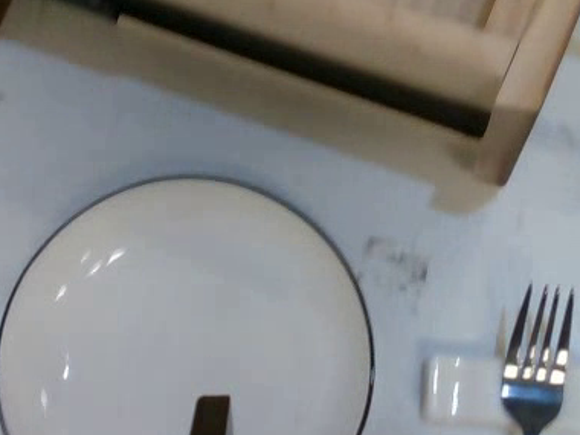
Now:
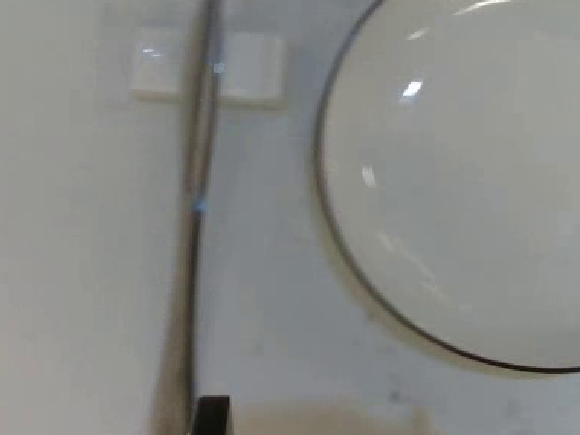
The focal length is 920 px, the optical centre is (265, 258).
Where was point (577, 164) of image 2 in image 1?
[221, 366]
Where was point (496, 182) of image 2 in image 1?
[157, 387]
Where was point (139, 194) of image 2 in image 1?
out of view
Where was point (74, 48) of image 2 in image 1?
out of view
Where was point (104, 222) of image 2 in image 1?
out of view
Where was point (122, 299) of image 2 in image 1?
out of view
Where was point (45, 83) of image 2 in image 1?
out of view
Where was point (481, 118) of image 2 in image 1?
[142, 333]
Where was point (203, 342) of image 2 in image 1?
out of view
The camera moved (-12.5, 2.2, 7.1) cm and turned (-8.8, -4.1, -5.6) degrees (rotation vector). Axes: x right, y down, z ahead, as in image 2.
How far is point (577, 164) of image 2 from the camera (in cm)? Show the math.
Match in image 1: (221, 366)
Lens distortion: small
Without the rotation = (221, 366) rotated by (8.8, 4.1, 5.6) degrees = (284, 223)
Disparity in x = 284 - 577 = -293 px
Pixels from centre = 284 - 265 = 19 px
Depth = (focal length * move right - pixels from centre * move ahead) / disparity = (920 * (-12.5) - 19 * 7.1) / (-293) = (-11500 - 134.9) / (-293) = -11634.9 / (-293) = 39.7 cm
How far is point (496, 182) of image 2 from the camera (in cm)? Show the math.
Match in image 1: (157, 387)
Lens distortion: small
Without the rotation = (157, 387) rotated by (8.8, 4.1, 5.6) degrees = (219, 237)
Disparity in x = 219 - 496 = -277 px
Pixels from centre = 219 - 265 = -46 px
Depth = (focal length * move right - pixels from centre * move ahead) / disparity = (920 * (-12.5) - (-46) * 7.1) / (-277) = (-11500 - (-326.6)) / (-277) = -11173.4 / (-277) = 40.3 cm
